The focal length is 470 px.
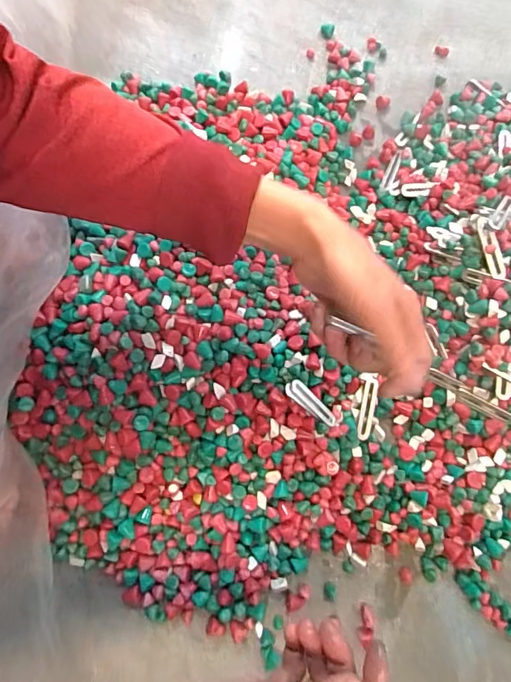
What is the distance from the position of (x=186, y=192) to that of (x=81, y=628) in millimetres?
383

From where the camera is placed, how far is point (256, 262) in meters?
0.456

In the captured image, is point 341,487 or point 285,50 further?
point 285,50

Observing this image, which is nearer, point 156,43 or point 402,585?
point 402,585

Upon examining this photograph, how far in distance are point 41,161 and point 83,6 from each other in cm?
36.2

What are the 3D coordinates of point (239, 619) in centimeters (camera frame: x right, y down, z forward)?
(-1.3, 24.2, 42.8)

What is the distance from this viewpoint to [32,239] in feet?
1.550

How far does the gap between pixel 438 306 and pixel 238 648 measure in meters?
0.354

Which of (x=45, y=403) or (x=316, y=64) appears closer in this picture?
(x=45, y=403)

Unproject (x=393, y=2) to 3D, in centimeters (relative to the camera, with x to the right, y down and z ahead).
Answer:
(16.9, -41.4, 54.9)

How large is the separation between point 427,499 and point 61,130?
40.2cm

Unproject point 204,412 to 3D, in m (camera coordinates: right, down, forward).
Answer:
(-0.045, 0.063, 0.432)

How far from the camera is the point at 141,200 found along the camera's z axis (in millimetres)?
292

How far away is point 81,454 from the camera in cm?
44.2

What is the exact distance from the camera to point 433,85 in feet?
1.760

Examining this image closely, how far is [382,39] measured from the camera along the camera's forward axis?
545 millimetres

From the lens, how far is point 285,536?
0.428 metres

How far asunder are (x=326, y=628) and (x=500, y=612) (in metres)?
0.228

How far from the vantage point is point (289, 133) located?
0.510 meters

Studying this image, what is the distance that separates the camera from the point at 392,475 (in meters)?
0.440

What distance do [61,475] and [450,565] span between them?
36.0 centimetres
